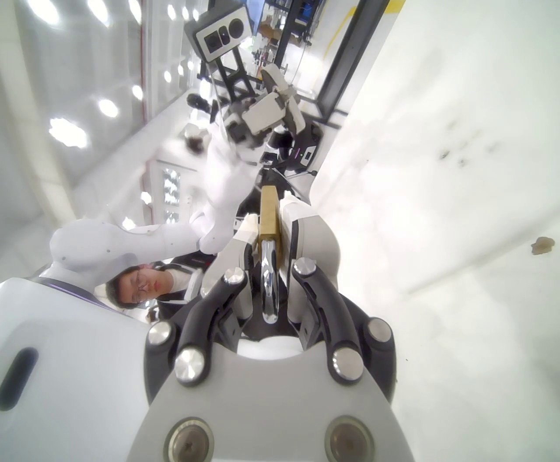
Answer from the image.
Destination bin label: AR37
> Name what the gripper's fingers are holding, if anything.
A brass-coloured padlock
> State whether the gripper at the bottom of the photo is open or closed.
Mostly closed, around an object
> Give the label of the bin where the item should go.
The item should go in the bin labelled AR37.
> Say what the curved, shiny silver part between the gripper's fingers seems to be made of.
It seems to be made of polished metal.
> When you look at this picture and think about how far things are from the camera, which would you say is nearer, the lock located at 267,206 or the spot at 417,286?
lock located at 267,206
